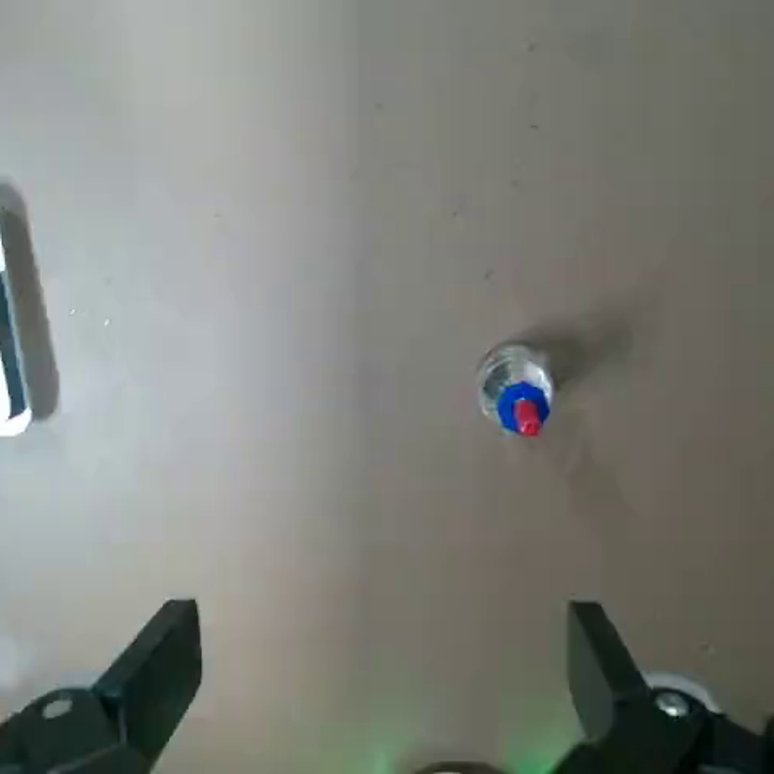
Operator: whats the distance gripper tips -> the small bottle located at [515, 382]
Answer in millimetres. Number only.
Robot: 308
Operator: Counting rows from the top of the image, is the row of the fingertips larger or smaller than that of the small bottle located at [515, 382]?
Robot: larger
